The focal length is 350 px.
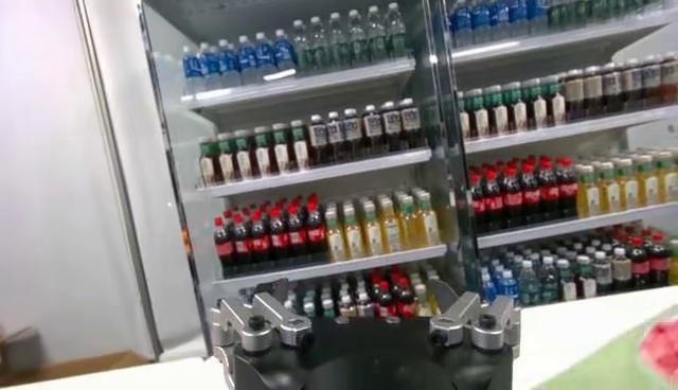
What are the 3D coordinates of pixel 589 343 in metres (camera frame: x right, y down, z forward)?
(0.345, 0.197, 0.476)

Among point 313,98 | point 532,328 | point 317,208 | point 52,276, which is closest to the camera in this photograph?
point 532,328

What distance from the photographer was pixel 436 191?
131.9cm

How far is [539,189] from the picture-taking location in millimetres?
1328

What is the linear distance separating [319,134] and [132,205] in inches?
51.81

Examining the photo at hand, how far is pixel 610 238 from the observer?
1471 millimetres

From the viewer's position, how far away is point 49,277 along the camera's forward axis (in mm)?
2003

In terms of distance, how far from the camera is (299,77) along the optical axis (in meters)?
1.331

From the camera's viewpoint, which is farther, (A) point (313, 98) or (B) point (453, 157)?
(A) point (313, 98)

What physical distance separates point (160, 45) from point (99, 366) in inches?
75.05

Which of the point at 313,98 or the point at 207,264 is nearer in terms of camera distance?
the point at 207,264

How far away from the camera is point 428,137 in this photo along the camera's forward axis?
129.9 cm

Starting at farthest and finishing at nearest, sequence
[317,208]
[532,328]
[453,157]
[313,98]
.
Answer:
[313,98] > [317,208] > [453,157] > [532,328]

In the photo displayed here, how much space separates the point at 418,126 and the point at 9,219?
2.301m

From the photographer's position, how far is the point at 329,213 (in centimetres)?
133.3

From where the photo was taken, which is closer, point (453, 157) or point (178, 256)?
point (453, 157)

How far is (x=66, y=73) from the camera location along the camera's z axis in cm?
190.8

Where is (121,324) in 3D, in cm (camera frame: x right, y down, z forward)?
(-128.1, 72.8, 203.5)

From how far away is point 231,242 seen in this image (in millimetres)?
1343

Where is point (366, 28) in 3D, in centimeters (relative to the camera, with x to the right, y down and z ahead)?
(10.2, -65.7, 132.8)

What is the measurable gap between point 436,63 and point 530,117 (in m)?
0.465

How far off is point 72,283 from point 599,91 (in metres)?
2.774

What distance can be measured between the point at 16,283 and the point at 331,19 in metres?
2.275
